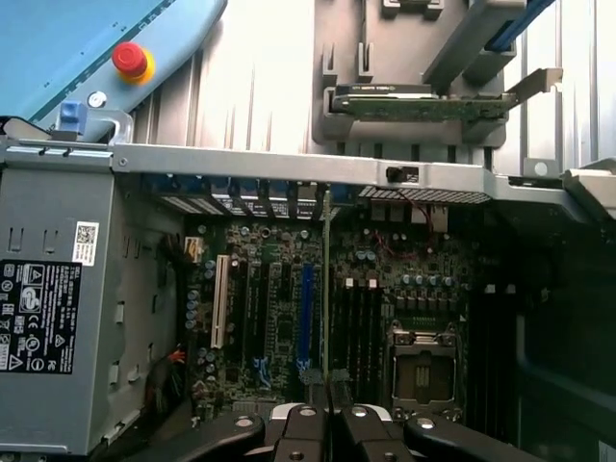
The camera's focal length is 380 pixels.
Looking at pixel [120, 327] and the blue slot strip at pixel [306, 317], what sits nearer the lens is pixel [120, 327].
Looking at pixel [384, 234] and pixel [108, 257], what sits nearer the lens is pixel [108, 257].
Seen from the camera, pixel [241, 131] lies at a depth of 398 mm.
